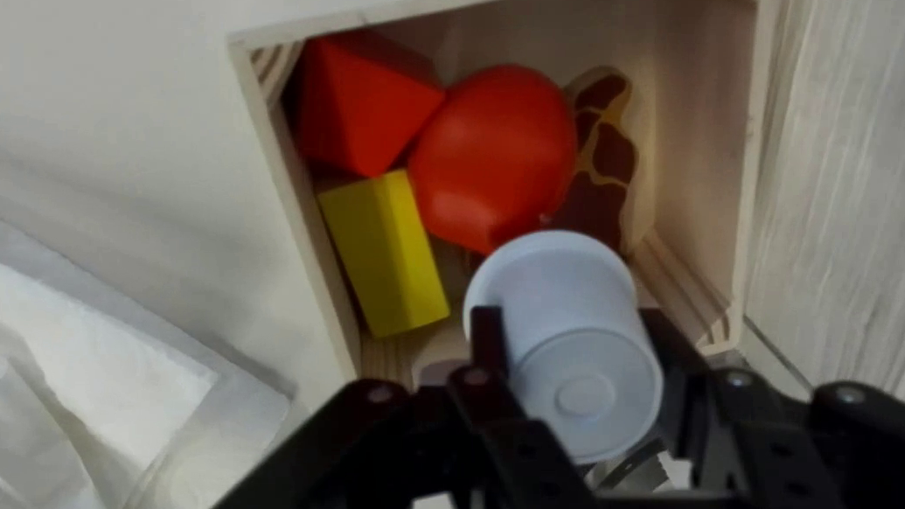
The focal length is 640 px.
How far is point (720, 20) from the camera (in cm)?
18.1
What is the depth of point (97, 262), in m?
0.232
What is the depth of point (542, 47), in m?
0.215
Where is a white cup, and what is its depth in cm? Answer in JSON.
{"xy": [553, 276], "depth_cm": 15.9}
